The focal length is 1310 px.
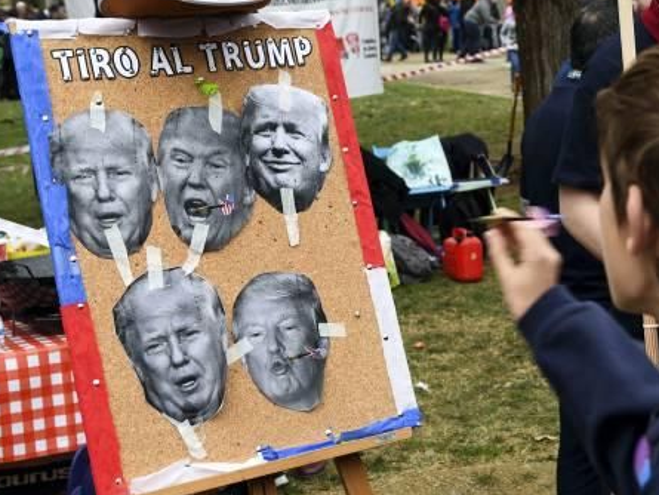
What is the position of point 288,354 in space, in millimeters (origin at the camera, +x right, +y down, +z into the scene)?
(-100, 258, 3164)

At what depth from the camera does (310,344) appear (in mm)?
3197

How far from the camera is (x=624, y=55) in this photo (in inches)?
118

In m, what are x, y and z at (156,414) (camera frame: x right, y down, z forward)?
(-0.39, 0.38, 2.98)

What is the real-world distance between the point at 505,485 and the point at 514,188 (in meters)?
6.62

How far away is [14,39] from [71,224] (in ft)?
1.39

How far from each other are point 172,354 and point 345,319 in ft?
1.58

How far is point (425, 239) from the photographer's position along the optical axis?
30.3ft

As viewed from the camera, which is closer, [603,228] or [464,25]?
[603,228]

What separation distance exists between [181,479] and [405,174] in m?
6.65

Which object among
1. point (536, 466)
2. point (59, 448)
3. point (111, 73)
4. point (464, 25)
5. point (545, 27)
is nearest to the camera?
point (111, 73)

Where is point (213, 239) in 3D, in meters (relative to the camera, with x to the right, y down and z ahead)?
(-0.27, -0.02, 3.11)

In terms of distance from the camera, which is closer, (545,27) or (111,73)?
(111,73)

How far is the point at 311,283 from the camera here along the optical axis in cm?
322

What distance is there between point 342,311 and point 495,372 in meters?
3.59

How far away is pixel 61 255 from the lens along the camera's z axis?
2912 mm

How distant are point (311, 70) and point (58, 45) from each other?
64cm

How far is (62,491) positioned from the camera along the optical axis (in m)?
4.69

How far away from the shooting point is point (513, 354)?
23.0 feet

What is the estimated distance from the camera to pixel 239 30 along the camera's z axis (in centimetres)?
318

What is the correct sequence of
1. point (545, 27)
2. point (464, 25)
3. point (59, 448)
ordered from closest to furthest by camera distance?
1. point (59, 448)
2. point (545, 27)
3. point (464, 25)

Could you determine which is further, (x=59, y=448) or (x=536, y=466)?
(x=536, y=466)

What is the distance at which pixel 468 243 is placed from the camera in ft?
29.0
